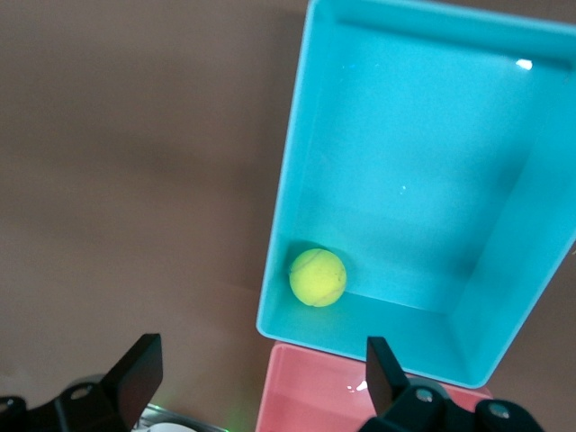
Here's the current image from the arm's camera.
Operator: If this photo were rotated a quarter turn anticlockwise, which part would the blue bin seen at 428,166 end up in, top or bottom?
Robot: top
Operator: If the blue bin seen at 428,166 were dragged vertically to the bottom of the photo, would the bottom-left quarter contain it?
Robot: no
